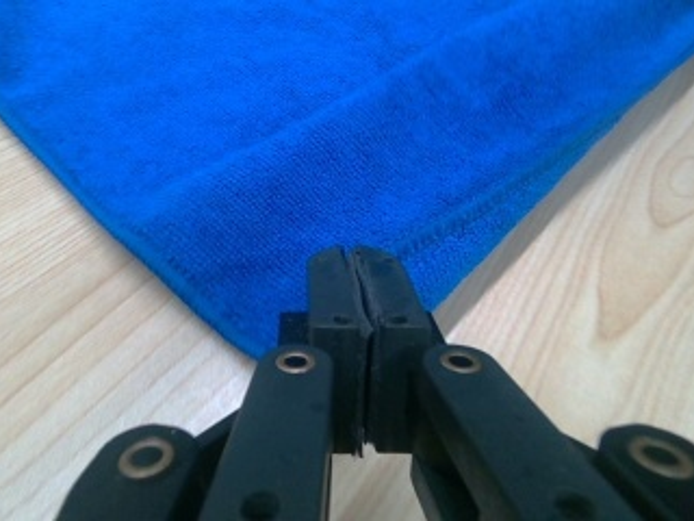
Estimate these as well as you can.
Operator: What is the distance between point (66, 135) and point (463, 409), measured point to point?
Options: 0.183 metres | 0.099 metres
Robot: 0.183 metres
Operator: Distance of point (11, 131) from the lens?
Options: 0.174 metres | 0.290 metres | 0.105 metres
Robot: 0.174 metres
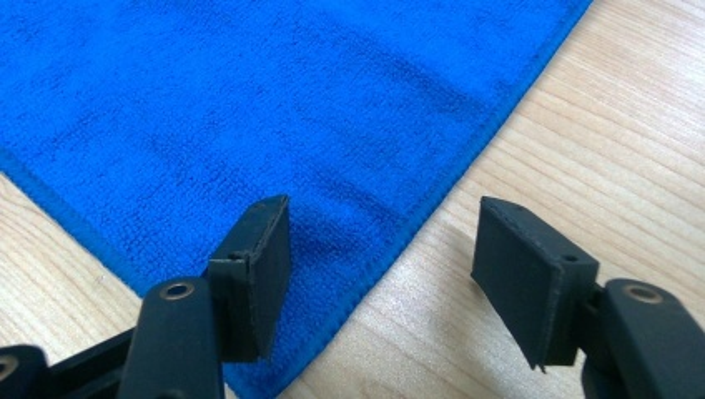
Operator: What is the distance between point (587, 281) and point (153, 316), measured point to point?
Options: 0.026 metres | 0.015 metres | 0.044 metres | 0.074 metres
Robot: 0.074 metres
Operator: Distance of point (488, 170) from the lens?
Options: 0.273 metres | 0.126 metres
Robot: 0.126 metres
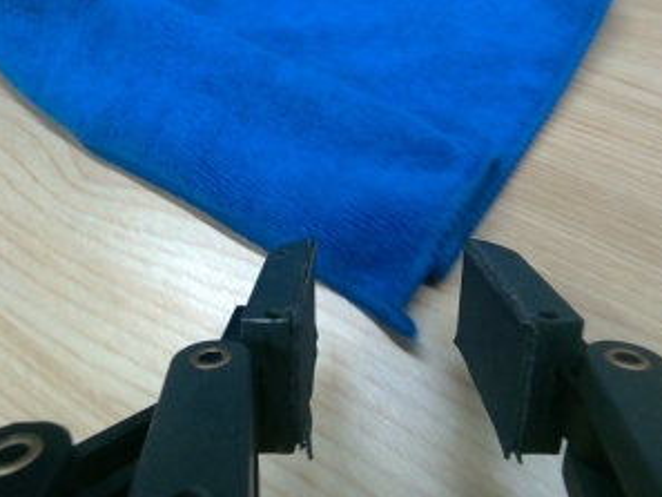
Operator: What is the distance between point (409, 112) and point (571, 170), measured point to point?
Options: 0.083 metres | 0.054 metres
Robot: 0.054 metres
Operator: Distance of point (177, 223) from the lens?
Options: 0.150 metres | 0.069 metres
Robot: 0.150 metres
